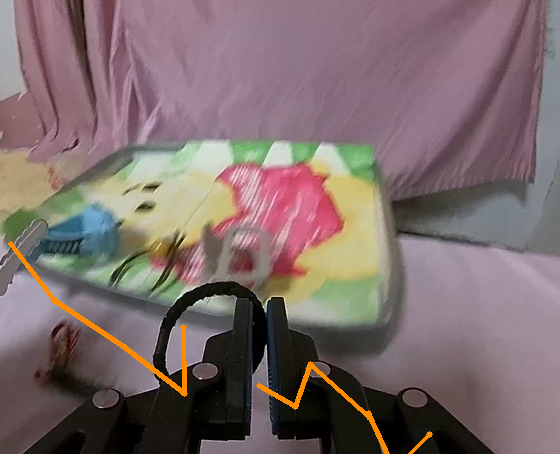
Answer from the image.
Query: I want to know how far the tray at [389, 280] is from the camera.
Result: ~0.207 m
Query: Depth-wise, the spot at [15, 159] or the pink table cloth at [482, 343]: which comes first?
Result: the pink table cloth at [482, 343]
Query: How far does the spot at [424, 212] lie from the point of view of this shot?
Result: ~1.149 m
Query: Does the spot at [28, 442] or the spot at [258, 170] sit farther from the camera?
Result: the spot at [258, 170]
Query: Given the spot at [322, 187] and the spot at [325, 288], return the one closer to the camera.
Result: the spot at [325, 288]
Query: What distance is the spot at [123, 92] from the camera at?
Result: ~0.879 m
